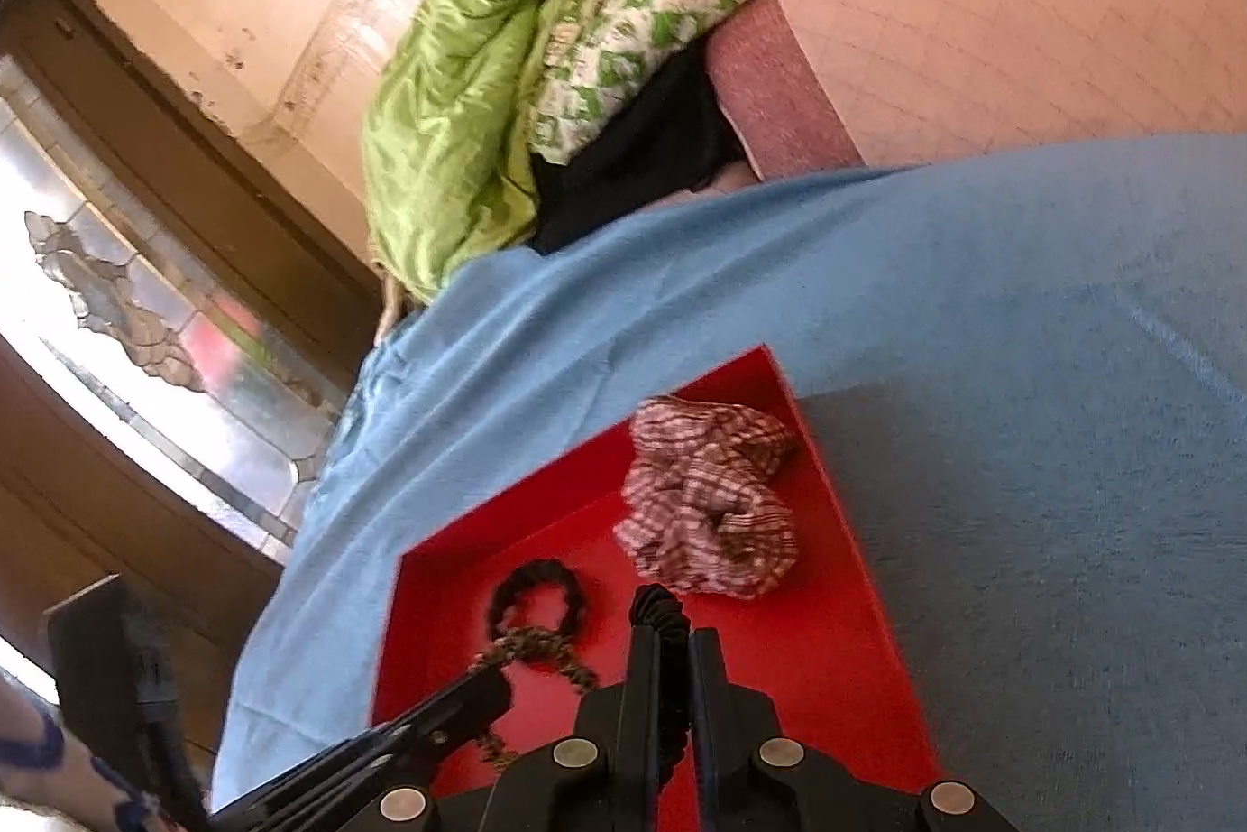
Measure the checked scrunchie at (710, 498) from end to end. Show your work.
Real size ≈ 7.6 cm
Edge pixels: (700, 594), (723, 403)
Size in pixels = √((723 - 700)² + (594 - 403)²) = 192 px
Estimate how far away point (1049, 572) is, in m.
0.143
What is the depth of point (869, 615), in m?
0.171
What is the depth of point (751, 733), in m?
0.084
